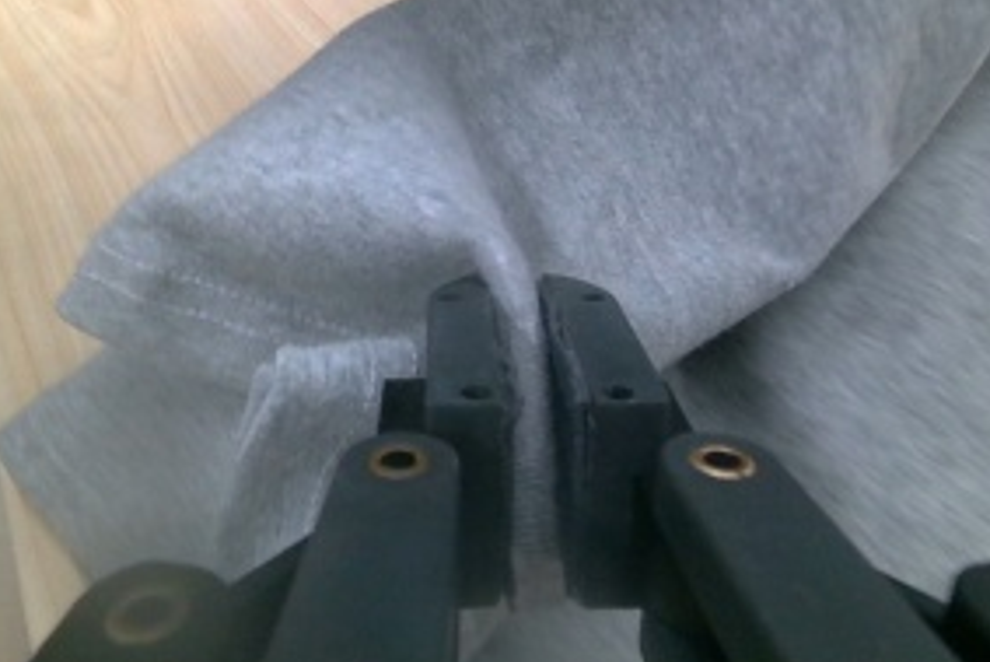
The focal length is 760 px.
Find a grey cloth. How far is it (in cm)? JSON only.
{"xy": [627, 113], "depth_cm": 15.9}
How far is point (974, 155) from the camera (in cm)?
18.6
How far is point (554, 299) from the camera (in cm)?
10.2
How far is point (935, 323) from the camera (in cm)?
16.3
